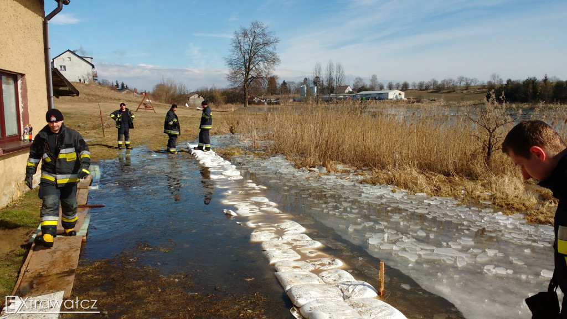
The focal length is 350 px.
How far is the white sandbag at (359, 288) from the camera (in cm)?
335.5
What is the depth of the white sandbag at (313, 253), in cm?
437.5
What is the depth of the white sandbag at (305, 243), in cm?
464.5
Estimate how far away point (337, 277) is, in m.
3.69
